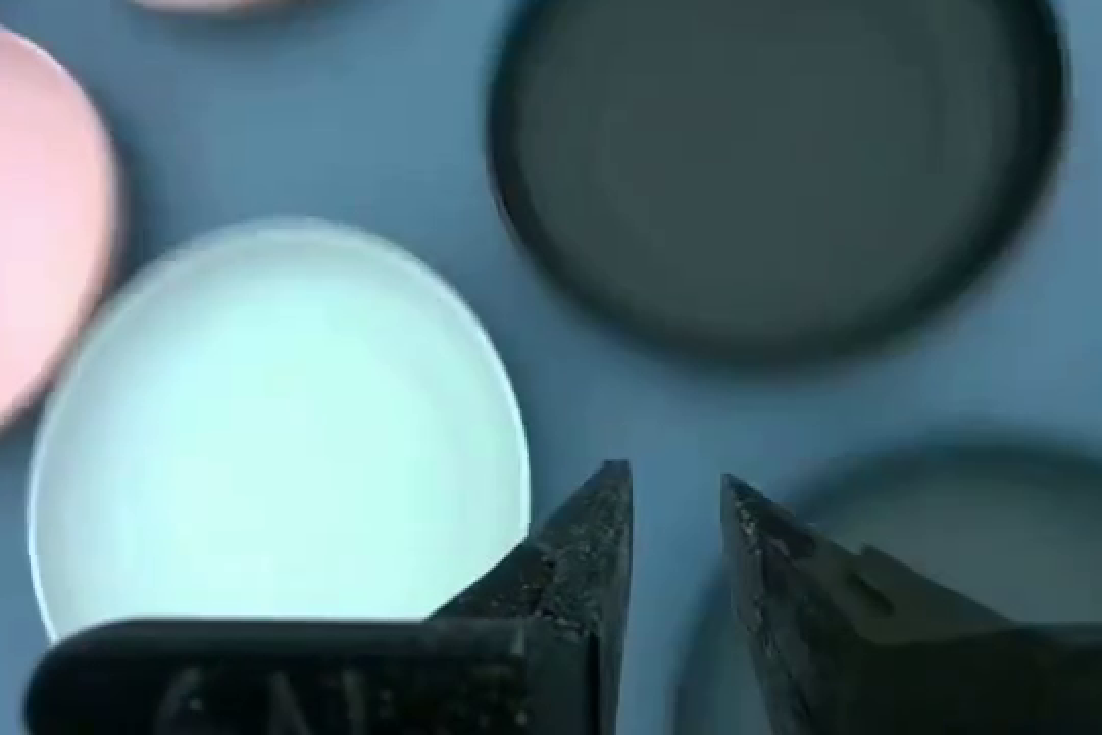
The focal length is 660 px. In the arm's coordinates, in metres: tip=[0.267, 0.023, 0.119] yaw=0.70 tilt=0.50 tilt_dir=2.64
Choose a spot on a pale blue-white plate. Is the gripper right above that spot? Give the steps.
Pale blue-white plate: pixel (282, 427)
Spot straight below the gripper: (704, 462)
Offset right in the picture ≈ -0.165 m
Offset up in the picture ≈ 0.012 m
Picture right, in the arm's axes = (cos(yaw), sin(yaw)) = (cos(0.70), sin(0.70)) = (0.765, 0.644)
Picture up, in the arm's axes = (-sin(yaw), cos(yaw)) = (-0.644, 0.765)
Move = offset right × picture right + offset up × picture up = -0.165 × (0.765, 0.644) + 0.012 × (-0.644, 0.765) = (-0.134, -0.097) m
Target = tip + move = (0.267, 0.023) + (-0.134, -0.097) = (0.133, -0.074) m
Length of the move = √((-0.134)² + (-0.097)²) = 0.165 m
Lined up (within 0.02 m)? 0.165 ≥ 0.02, so no
